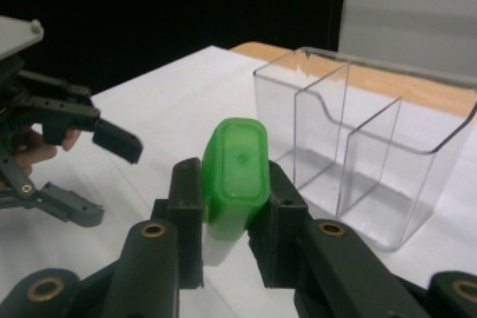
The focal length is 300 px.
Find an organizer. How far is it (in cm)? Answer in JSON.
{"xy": [357, 133], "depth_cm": 17.3}
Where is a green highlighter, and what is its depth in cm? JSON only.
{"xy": [235, 161], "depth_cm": 8.4}
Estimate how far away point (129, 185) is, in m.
0.32
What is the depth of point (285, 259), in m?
0.08
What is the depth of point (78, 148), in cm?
39.1
